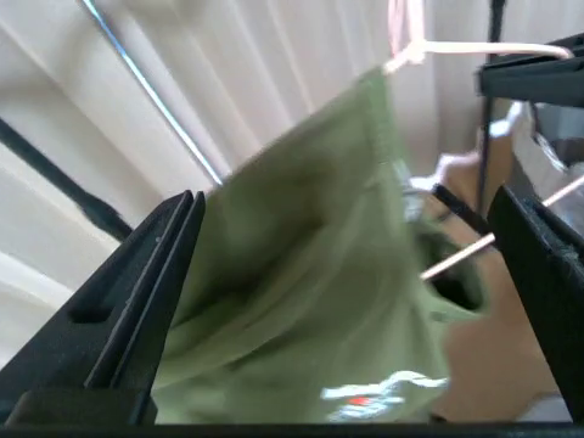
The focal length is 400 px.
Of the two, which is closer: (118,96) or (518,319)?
(118,96)

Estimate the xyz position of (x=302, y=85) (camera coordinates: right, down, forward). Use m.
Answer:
(0.027, -0.302, 0.900)

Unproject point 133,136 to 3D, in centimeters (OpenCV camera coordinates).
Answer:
(-30.1, -15.9, 78.6)

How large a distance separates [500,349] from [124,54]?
1.088 meters

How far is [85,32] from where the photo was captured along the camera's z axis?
0.609 meters

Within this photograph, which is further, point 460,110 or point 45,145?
point 460,110

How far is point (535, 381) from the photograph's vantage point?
3.170 feet

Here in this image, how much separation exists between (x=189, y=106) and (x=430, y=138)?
0.788 metres

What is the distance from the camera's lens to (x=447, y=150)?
1343 mm

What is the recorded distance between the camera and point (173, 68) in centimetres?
69.7

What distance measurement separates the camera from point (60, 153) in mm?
726

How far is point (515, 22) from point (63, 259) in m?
1.296

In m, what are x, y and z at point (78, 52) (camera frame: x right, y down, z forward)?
(-0.328, -0.257, 0.637)

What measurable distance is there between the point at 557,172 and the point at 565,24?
0.745 meters

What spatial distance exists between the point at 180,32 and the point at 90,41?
0.498 ft

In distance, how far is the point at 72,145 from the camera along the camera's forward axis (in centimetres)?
74.0

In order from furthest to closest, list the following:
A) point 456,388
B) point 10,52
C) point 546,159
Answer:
1. point 456,388
2. point 546,159
3. point 10,52

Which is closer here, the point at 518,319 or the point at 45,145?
the point at 45,145

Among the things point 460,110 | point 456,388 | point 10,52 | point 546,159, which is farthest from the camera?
point 460,110

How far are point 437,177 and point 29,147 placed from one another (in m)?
1.214

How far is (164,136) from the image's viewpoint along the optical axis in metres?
0.781

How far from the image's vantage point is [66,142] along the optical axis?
2.394 ft

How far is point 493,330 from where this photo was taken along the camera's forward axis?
3.464 feet
